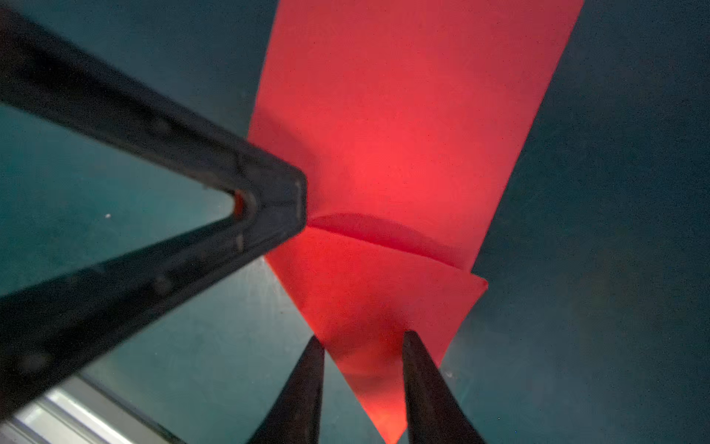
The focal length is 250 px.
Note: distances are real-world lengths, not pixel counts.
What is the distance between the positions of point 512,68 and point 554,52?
2.0 cm

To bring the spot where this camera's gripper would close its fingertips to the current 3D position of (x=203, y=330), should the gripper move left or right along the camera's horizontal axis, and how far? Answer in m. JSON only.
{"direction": "left", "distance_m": 0.086}

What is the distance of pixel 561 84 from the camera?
0.102 meters

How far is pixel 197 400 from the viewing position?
0.147 meters

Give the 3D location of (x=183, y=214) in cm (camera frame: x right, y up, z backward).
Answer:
(-9.3, -0.4, -13.4)

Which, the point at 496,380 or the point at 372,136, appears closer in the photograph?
the point at 372,136

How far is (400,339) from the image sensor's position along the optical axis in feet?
0.342

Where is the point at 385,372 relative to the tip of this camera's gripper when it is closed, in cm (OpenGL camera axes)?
(1.3, -1.5, -1.1)

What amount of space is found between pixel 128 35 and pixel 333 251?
0.147 m

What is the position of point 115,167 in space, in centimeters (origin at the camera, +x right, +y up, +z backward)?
(-13.3, 2.0, -13.6)

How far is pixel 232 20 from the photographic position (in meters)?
0.117

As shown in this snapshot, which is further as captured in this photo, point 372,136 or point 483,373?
point 483,373

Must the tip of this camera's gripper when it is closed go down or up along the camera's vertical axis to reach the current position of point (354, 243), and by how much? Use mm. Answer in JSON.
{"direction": "up", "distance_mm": 37}

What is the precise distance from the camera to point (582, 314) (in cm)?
11.2

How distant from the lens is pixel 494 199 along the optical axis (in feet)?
0.350

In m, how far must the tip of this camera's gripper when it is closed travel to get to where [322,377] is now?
0.014

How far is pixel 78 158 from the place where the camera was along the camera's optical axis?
13.9 centimetres

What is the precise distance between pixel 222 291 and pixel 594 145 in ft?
0.617

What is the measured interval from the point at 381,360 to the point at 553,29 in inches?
5.62

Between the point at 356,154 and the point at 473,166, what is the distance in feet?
0.158

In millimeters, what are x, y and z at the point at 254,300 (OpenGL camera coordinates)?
(-55, -47, -133)

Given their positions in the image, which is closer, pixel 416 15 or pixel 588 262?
pixel 416 15

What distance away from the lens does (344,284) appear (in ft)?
0.333

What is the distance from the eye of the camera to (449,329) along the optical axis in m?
0.107

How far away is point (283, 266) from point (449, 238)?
71 millimetres
